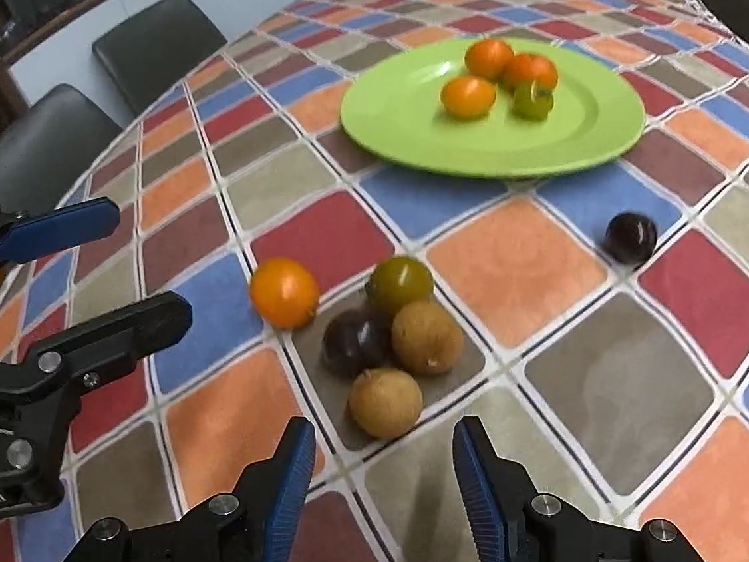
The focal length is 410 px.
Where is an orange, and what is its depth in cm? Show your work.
Position in the image: (283, 291)
Edge pixels: (266, 321), (302, 266)
Apparent span = √((302 − 266)² + (321 − 266)²) = 66 px
Real span ≈ 2.9 cm
Distance from the camera = focal length × real span / apparent span = 410 × 2.9 / 66 = 18.0 cm
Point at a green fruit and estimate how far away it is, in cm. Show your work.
Position in the image: (398, 282)
Edge pixels: (368, 298), (427, 269)
Apparent span = √((427 − 368)² + (298 − 269)²) = 66 px
Real span ≈ 2.7 cm
Distance from the camera = focal length × real span / apparent span = 410 × 2.7 / 66 = 16.8 cm
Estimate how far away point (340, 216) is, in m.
0.23
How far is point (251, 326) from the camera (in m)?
0.20
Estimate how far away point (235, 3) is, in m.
1.08
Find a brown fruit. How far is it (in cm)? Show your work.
Position in the image: (428, 336)
Edge pixels: (402, 308), (449, 370)
Apparent span = √((449 − 402)² + (370 − 308)²) = 78 px
Real span ≈ 3.0 cm
Distance from the camera = focal length × real span / apparent span = 410 × 3.0 / 78 = 15.8 cm
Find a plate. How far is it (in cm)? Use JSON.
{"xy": [394, 114], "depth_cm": 27.1}
